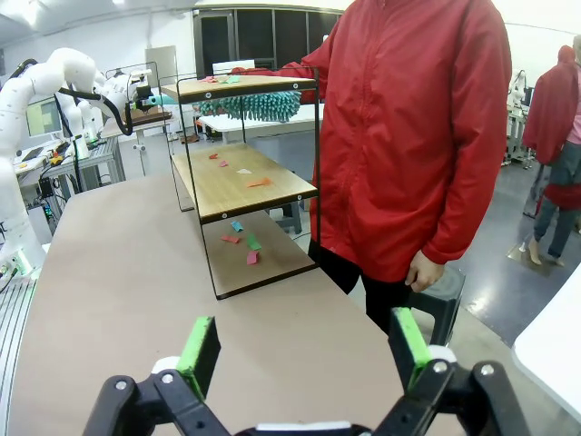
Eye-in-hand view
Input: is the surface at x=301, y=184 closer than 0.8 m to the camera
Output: Yep.
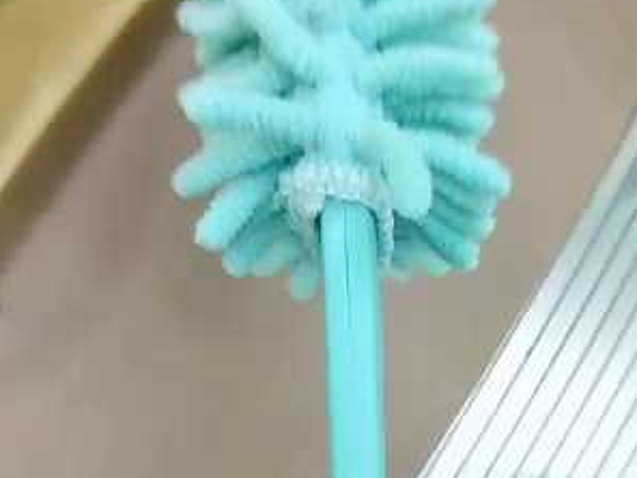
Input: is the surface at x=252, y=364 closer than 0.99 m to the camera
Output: Yep.
